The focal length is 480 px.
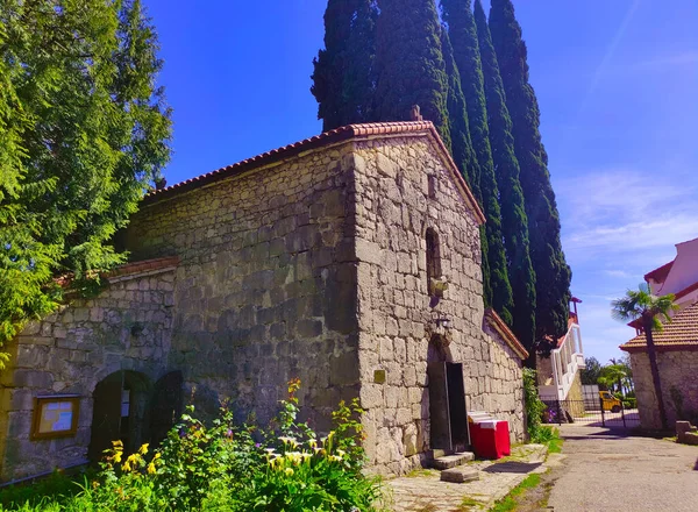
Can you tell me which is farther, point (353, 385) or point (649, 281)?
point (649, 281)

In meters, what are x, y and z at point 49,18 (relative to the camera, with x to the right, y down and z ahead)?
(-4.97, -3.95, 7.99)

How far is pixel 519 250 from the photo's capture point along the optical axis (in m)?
22.5

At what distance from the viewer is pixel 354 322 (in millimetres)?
7480

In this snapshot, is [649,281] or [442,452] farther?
[649,281]

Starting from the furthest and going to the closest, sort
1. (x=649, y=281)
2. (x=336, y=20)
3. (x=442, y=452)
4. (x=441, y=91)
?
1. (x=649, y=281)
2. (x=336, y=20)
3. (x=441, y=91)
4. (x=442, y=452)

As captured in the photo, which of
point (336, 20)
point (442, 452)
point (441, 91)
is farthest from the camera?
point (336, 20)

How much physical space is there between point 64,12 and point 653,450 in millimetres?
16006

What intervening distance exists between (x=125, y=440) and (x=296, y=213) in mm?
5589

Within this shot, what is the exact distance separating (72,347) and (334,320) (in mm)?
4510

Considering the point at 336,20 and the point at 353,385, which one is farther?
the point at 336,20

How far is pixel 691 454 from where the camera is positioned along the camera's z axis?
11.4 m

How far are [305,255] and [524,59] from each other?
23.9 m

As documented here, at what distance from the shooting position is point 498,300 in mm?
20391

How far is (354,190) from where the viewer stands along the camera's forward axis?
26.2 ft

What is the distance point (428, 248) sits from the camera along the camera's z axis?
10.5m

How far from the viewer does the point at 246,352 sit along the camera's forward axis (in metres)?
8.73

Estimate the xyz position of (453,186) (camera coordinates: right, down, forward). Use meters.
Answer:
(2.50, -1.66, 11.56)

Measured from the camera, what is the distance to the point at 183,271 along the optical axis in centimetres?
1012

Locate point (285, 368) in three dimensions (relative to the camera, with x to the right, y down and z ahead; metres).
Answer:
(-1.06, 1.88, 8.08)

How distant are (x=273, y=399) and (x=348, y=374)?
1611 mm

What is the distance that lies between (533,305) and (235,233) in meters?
16.2

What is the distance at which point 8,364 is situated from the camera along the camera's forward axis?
7.31m
